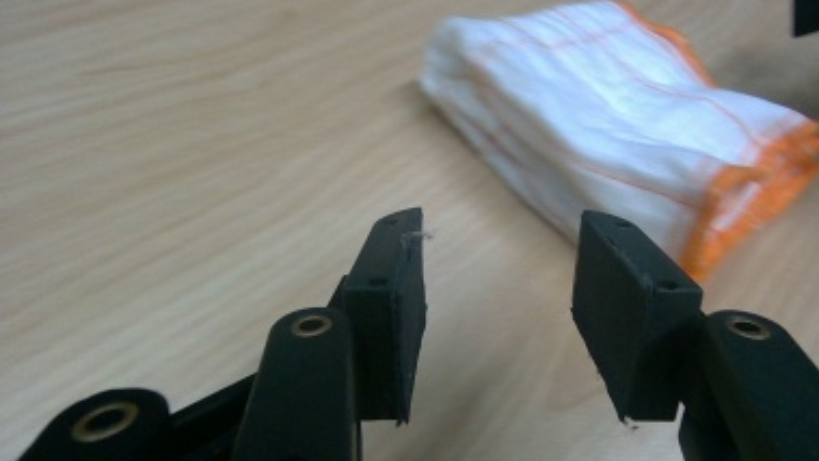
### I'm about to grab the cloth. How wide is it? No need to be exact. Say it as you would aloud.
fifteen centimetres

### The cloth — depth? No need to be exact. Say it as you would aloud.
nineteen centimetres

